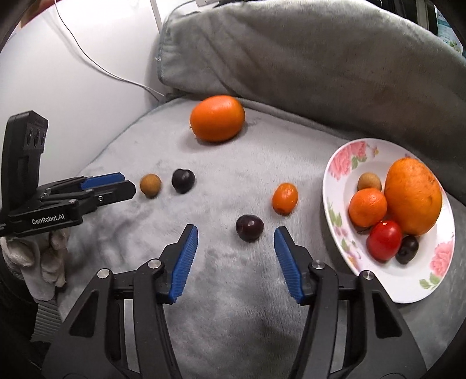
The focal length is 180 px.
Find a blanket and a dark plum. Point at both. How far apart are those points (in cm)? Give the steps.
Blanket: at (227, 291), depth ≈ 12.4 cm
Dark plum: at (250, 228), depth ≈ 14.2 cm
Gap in the image plane ≈ 5.3 cm
Depth gap = 14.2 - 12.4 = 1.8 cm
Distance = sqrt(gap in the image plane^2 + depth gap^2) = sqrt(5.3^2 + 1.8^2) = 5.6 cm
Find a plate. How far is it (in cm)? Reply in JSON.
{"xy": [344, 163], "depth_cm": 15.6}
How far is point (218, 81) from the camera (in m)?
0.304
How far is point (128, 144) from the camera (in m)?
0.292
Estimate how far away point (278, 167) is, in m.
0.199
